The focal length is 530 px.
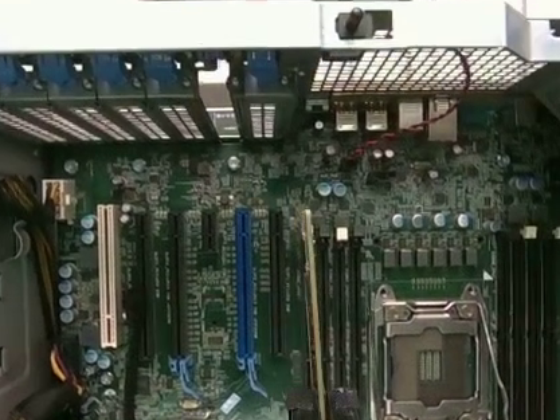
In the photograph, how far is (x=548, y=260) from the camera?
0.331 metres

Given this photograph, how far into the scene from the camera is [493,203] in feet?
1.100

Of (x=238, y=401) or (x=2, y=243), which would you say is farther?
(x=238, y=401)

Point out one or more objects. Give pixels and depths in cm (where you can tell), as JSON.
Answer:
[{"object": "socket", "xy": [430, 360], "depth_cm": 32.7}, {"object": "ram", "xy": [317, 322]}]

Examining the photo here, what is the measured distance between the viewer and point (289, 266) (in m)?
0.330

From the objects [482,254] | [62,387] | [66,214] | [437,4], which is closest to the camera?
[437,4]

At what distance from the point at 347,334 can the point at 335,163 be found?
0.355ft

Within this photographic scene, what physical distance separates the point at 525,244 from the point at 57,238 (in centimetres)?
29.4

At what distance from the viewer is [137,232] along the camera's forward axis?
0.322 m

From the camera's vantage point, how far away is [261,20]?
18.4cm

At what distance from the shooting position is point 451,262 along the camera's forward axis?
32.7 cm

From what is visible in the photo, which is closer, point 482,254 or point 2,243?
point 2,243

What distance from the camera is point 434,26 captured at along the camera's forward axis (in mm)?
186

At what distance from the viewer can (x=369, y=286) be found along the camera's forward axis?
330mm

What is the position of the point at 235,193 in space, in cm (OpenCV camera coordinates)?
(-2.7, -1.0, 33.3)

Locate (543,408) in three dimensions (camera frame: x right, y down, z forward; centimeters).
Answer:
(16.9, 12.7, 32.6)

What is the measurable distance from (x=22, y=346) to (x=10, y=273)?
0.044 meters

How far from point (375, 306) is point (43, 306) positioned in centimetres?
20.4
